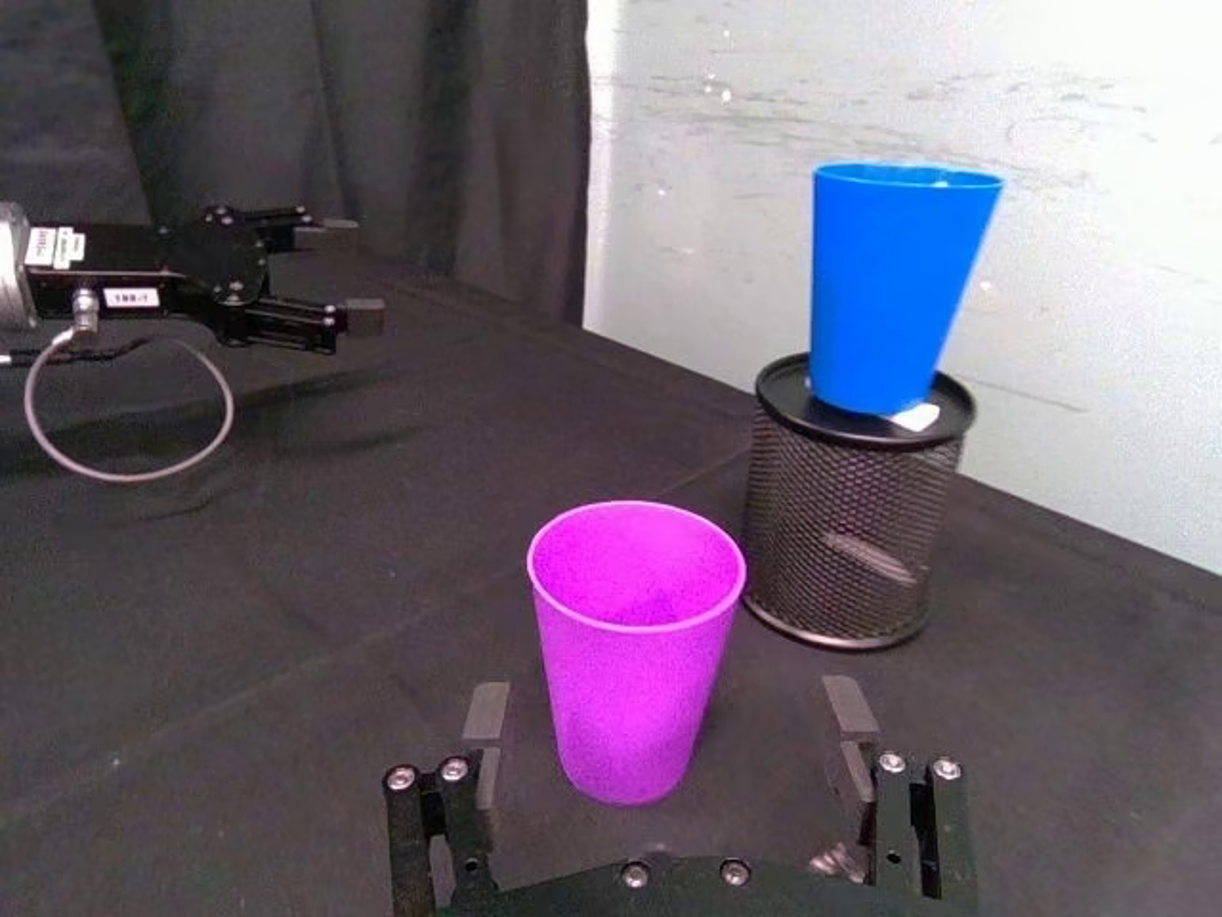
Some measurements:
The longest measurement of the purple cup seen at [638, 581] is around 92 millimeters.
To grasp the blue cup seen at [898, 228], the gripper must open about 50 millimeters.
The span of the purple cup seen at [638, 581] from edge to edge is 52 millimeters.
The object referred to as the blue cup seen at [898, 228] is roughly 91 millimeters long.
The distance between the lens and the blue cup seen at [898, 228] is 238 millimeters.
